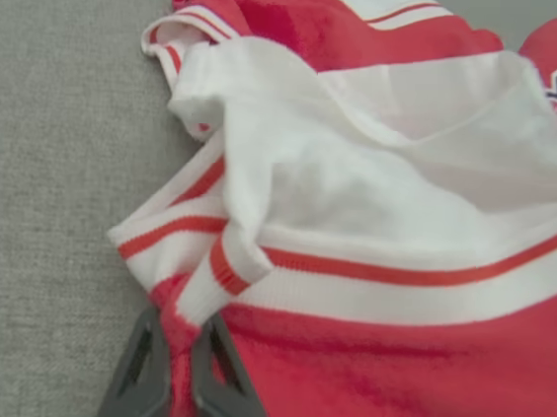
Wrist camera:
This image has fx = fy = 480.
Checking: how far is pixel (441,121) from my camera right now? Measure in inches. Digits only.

6.8

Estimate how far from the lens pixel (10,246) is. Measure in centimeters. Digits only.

11.3

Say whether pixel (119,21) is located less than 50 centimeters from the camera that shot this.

yes

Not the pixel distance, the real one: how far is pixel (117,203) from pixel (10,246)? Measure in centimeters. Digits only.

3.3

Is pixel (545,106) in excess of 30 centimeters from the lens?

no

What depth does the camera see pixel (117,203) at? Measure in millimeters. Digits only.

135

